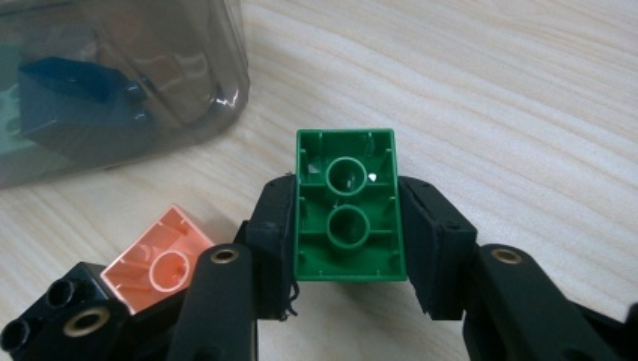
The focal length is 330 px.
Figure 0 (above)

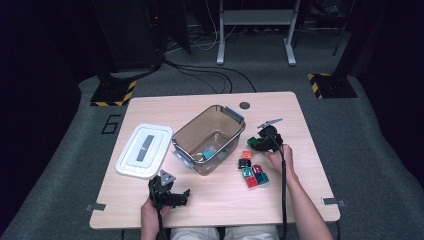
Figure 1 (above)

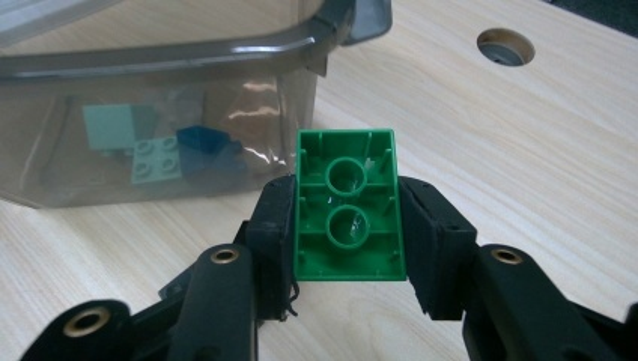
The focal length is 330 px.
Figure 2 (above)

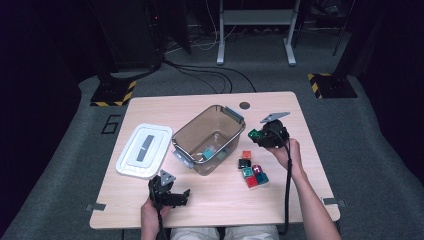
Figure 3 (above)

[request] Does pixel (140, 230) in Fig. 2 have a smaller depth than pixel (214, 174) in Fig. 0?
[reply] nope
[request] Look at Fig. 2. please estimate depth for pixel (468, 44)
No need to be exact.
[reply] 29 cm
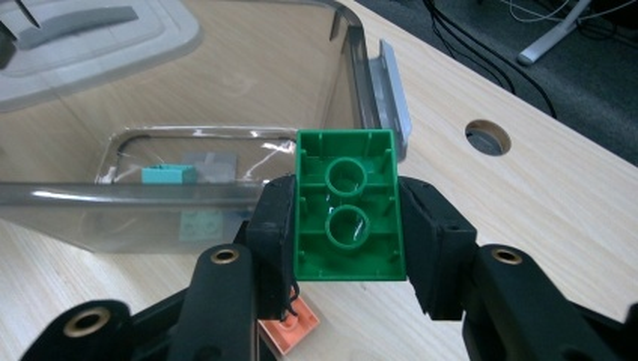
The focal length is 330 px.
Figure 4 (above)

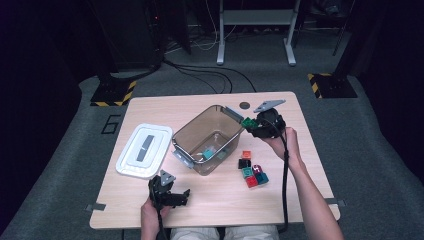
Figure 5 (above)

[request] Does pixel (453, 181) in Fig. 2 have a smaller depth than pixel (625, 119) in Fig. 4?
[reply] yep
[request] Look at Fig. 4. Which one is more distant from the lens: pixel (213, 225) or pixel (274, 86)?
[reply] pixel (274, 86)
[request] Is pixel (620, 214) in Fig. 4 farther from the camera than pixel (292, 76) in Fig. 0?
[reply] yep
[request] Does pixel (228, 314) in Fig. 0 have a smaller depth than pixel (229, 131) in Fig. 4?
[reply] yep
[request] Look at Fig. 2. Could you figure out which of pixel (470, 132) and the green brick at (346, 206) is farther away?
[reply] pixel (470, 132)
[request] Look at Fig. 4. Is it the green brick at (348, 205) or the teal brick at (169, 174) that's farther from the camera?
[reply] the teal brick
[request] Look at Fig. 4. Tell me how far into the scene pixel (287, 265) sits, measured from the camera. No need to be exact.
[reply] 8 cm
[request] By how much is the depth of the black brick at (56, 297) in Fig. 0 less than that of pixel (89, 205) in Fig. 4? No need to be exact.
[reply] 3 cm
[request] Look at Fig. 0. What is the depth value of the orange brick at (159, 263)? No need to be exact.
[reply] 10 cm
